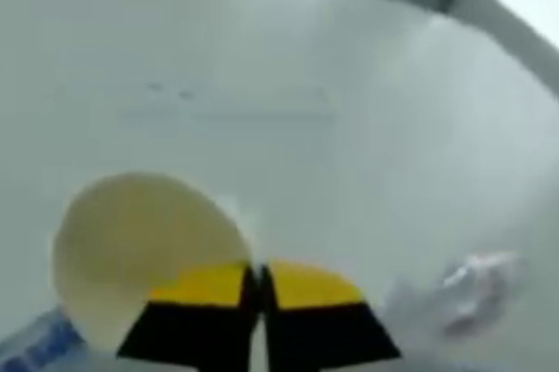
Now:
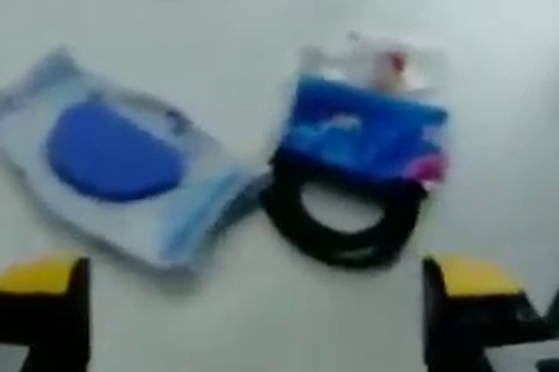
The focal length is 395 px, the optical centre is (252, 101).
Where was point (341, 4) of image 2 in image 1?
[412, 167]
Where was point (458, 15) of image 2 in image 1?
[510, 178]
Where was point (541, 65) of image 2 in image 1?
out of view
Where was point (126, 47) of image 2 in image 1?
hidden
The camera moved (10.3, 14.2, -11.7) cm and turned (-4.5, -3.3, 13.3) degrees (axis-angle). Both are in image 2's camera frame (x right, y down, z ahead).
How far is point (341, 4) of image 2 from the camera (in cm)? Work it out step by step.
In image 1: (412, 167)
Lens distortion: too large to triangulate
Depth by eye ≈ 57.2 cm
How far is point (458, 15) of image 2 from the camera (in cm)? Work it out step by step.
In image 1: (510, 178)
Lens distortion: too large to triangulate
Depth by eye ≈ 66.1 cm
